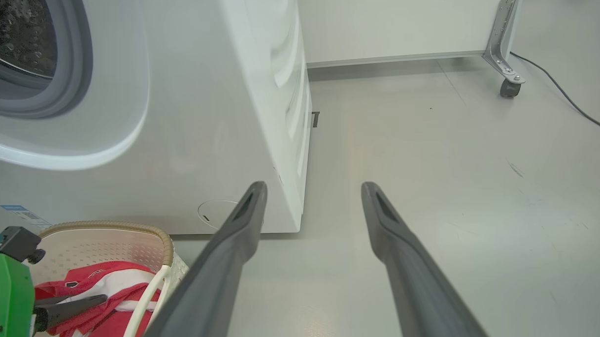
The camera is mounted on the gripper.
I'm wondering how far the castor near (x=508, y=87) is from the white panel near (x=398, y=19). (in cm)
35.1 centimetres
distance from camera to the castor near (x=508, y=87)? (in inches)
24.8 inches
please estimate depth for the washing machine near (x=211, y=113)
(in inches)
9.5 inches
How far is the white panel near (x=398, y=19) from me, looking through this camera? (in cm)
66.6 centimetres
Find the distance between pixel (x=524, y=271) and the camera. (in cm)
35.0 centimetres
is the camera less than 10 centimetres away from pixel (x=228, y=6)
no
